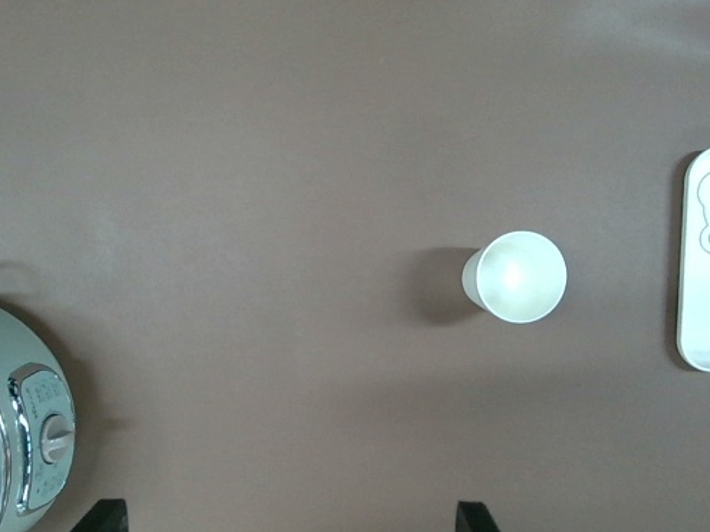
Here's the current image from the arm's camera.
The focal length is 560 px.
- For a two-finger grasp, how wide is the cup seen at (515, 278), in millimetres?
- 85 millimetres
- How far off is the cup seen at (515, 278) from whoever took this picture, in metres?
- 0.515 metres
